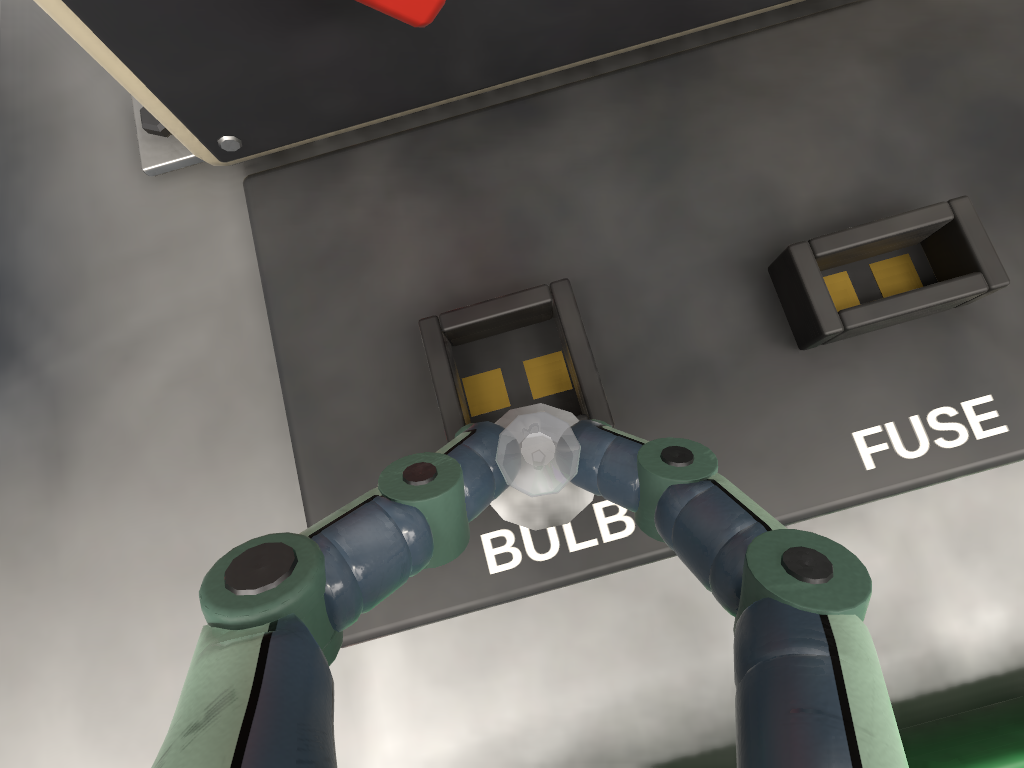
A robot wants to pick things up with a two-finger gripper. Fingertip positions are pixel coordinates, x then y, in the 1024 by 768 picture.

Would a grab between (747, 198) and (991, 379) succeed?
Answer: Yes

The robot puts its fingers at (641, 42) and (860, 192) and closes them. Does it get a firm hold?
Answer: No

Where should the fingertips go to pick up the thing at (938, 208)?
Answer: [[834, 197], [910, 371]]

